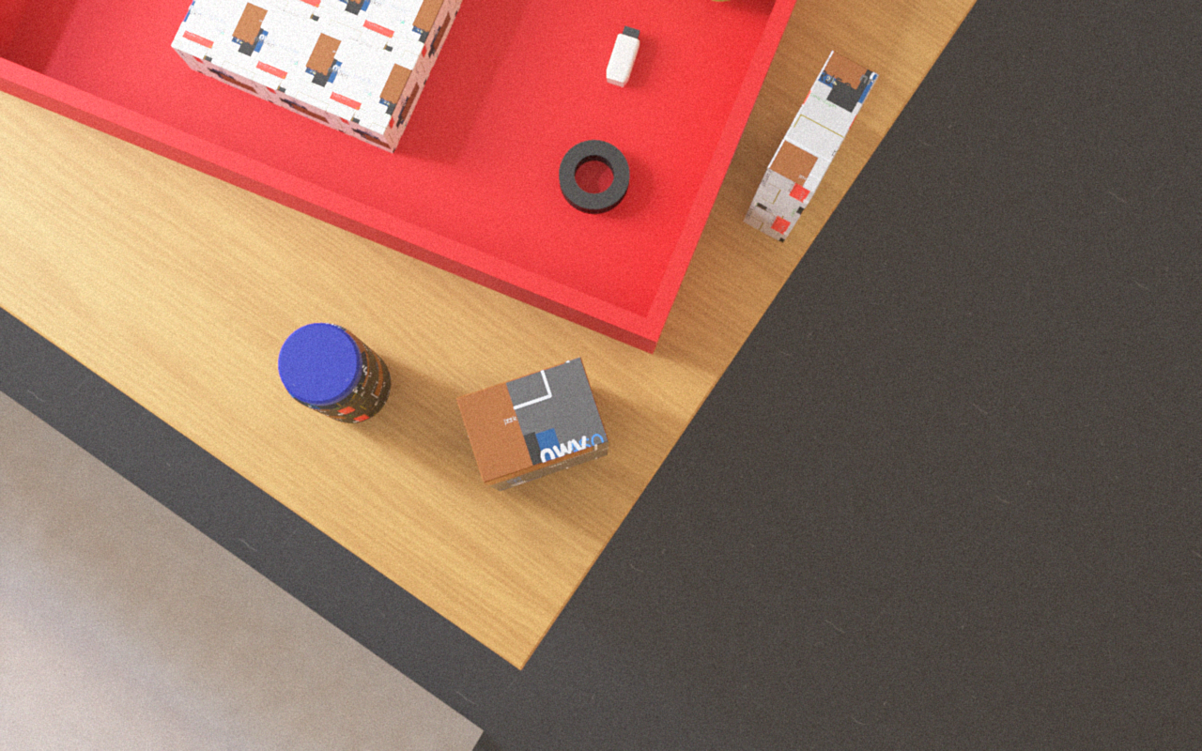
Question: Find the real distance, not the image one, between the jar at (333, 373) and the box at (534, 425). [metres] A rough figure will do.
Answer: I'd say 0.15 m.

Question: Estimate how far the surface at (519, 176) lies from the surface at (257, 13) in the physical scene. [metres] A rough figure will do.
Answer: ~0.24 m

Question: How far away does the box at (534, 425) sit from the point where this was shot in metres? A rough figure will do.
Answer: Somewhere near 0.99 m.

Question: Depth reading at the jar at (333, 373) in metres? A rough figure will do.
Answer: Somewhere near 1.01 m.

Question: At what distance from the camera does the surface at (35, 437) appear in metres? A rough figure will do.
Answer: The surface at (35, 437) sits about 1.81 m away.

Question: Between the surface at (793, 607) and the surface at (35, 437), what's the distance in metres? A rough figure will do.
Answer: roughly 1.01 m

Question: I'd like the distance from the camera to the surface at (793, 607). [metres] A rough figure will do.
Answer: 1.94 m from the camera.

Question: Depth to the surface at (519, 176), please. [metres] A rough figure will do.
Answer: 1.17 m, roughly.

